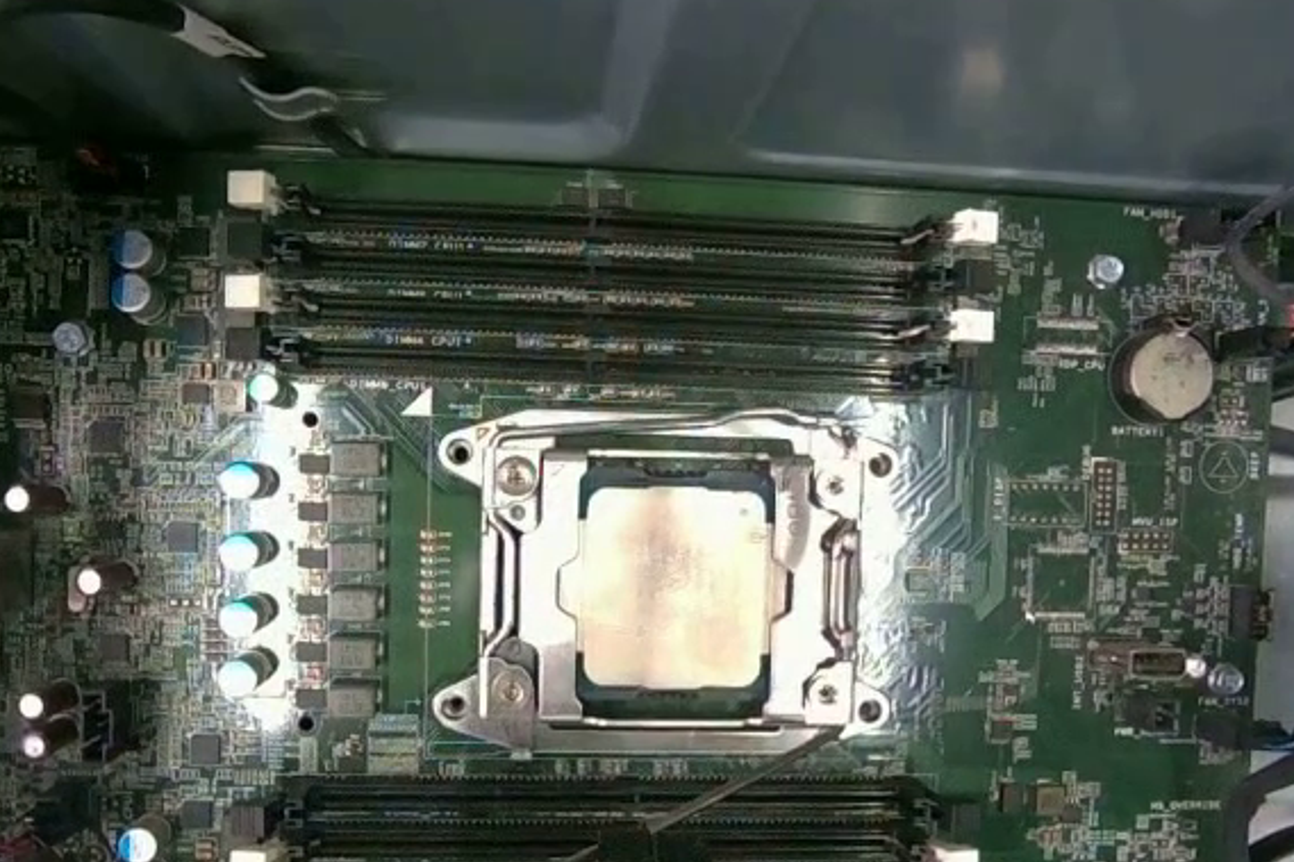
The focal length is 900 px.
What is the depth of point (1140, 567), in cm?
21.4
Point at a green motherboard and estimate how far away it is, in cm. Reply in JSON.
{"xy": [342, 330], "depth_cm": 19.5}
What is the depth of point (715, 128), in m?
0.182
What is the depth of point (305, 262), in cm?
18.8
